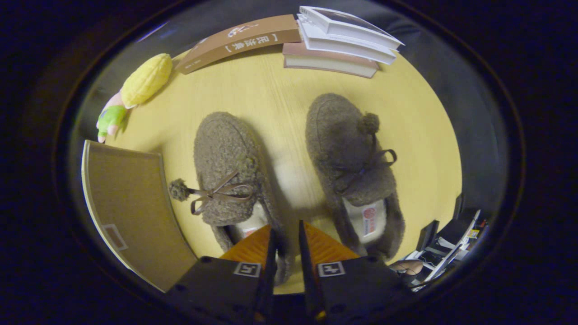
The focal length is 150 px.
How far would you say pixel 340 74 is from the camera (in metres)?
0.209

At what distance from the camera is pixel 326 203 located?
0.191 m

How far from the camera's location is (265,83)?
20.2cm

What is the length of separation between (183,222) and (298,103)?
0.945 feet

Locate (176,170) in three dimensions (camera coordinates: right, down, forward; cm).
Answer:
(-18.9, 0.4, 18.8)

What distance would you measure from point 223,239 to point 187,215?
0.113m

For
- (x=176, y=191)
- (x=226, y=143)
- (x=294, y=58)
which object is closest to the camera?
(x=176, y=191)

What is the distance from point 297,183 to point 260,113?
12.4 centimetres

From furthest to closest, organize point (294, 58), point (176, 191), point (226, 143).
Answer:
point (294, 58)
point (226, 143)
point (176, 191)

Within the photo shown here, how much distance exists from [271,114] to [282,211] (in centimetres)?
15.5

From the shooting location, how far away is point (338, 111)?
5.40 inches

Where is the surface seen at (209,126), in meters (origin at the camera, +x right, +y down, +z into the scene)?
(-0.090, -0.053, 0.139)

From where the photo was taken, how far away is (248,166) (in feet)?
0.406

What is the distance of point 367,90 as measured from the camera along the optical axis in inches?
8.24

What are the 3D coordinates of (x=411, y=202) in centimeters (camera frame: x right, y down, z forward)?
(21.7, 7.2, 19.6)

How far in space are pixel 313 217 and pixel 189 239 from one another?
216 mm

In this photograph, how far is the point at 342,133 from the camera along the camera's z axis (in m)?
0.128

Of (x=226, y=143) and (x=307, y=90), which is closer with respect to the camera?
(x=226, y=143)

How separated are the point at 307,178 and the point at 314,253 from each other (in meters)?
0.121

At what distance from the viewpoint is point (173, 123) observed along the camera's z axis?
19.3cm

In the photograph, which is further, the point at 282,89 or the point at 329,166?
the point at 282,89

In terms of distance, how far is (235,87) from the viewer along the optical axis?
20.0 cm
